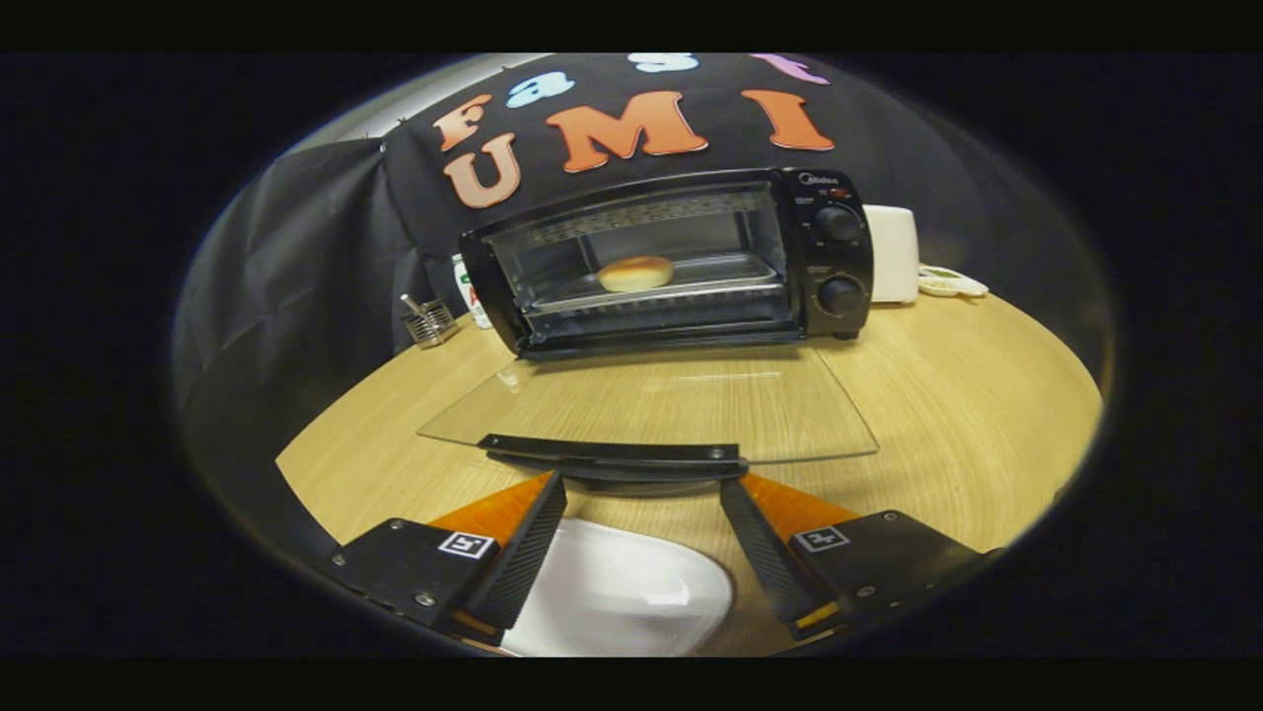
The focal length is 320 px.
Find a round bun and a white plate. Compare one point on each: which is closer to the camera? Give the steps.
Round bun: pixel (636, 274), depth ~ 29.9 cm
White plate: pixel (623, 592), depth ~ 11.2 cm
Compare the depths: 11.2 < 29.9
Closer to the camera: white plate
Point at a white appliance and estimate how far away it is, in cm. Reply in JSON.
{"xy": [894, 251], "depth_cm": 27.3}
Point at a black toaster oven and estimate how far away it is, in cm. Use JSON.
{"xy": [834, 260], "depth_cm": 21.1}
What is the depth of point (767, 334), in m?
0.266
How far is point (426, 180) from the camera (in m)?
0.736
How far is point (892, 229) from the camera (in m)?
0.255
